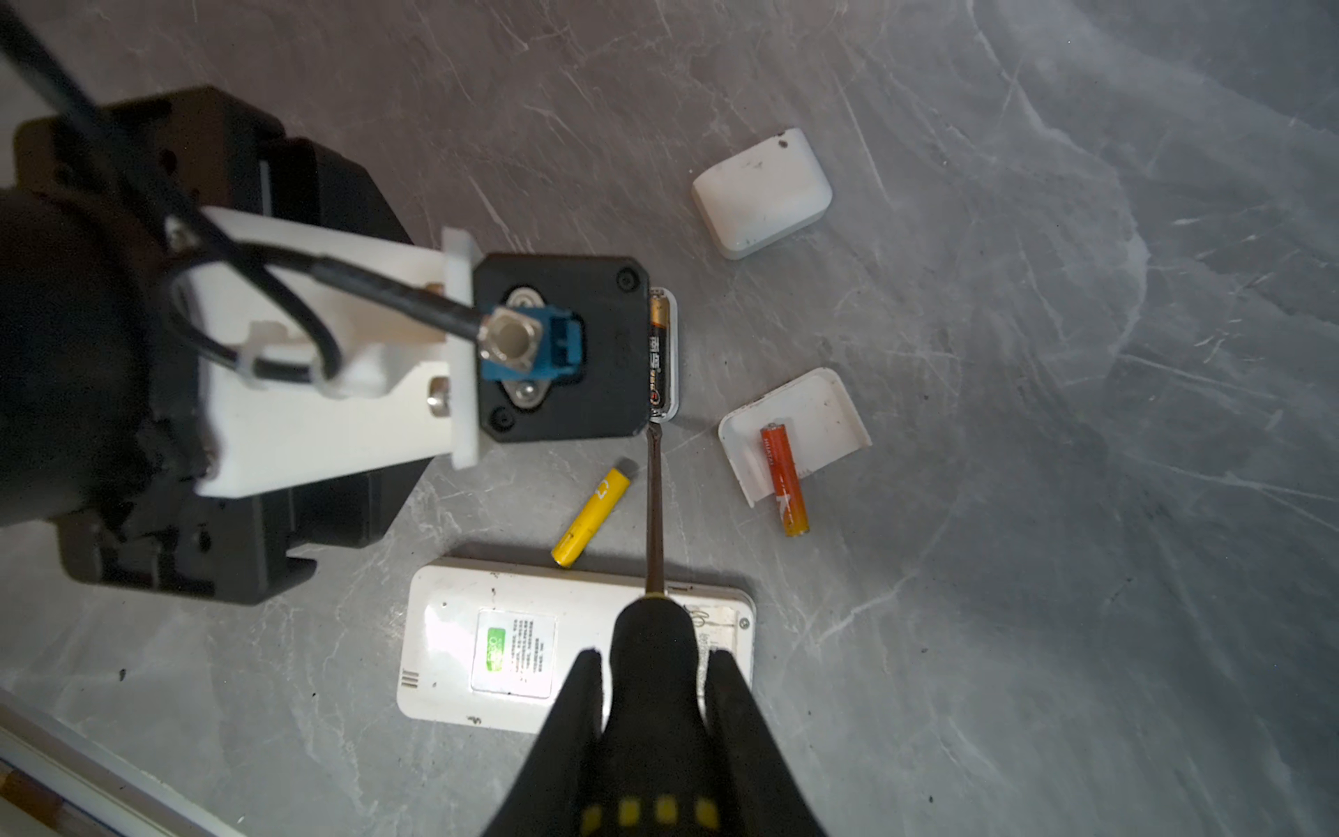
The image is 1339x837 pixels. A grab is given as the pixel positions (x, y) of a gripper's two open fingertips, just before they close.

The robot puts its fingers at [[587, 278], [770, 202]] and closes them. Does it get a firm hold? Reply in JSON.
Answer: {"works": false, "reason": "finger_hits_object"}

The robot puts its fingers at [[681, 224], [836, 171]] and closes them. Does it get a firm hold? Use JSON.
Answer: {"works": true}

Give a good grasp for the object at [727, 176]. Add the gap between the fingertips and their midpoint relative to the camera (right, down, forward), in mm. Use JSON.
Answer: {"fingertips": [[732, 142], [791, 262]], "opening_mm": 59, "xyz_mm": [48, -86, 211]}

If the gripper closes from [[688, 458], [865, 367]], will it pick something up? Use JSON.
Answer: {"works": true}

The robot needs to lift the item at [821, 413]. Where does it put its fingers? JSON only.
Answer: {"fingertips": [[746, 520], [830, 359]]}

